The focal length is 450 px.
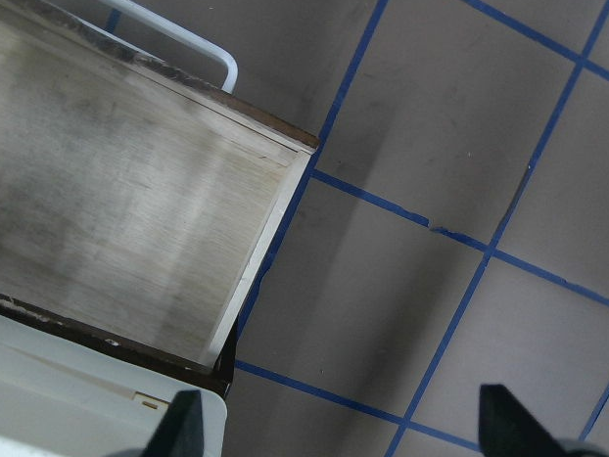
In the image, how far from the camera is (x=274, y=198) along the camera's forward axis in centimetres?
37.5

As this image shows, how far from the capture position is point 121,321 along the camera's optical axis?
14.82 inches

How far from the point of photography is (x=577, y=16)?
503 mm

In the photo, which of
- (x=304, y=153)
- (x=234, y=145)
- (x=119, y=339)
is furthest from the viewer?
(x=234, y=145)

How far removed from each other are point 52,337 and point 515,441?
10.86 inches

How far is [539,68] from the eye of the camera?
50.8 cm

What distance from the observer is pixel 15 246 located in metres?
0.359

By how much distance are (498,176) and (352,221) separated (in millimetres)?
176

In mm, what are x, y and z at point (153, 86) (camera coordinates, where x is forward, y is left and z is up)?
(327, 109, 102)

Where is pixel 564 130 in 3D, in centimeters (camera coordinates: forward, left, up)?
(52.2, -29.8, 11.2)

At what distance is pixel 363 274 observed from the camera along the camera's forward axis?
0.523 metres

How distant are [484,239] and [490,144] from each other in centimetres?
10.9

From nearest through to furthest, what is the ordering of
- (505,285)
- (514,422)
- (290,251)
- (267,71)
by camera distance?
(514,422) < (267,71) < (290,251) < (505,285)

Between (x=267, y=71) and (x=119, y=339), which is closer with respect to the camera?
(x=119, y=339)

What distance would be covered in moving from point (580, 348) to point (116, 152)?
580 millimetres

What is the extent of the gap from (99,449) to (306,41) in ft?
1.342

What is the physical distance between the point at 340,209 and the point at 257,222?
14.5cm

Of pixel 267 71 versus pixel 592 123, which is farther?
pixel 592 123

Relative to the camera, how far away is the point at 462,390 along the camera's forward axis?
0.562 m

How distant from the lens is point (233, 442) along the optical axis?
540 mm

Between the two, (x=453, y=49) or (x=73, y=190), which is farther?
(x=453, y=49)

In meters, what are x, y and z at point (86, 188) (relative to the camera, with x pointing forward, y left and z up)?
(0.364, 0.175, 0.032)

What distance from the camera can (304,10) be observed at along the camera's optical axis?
1.546ft
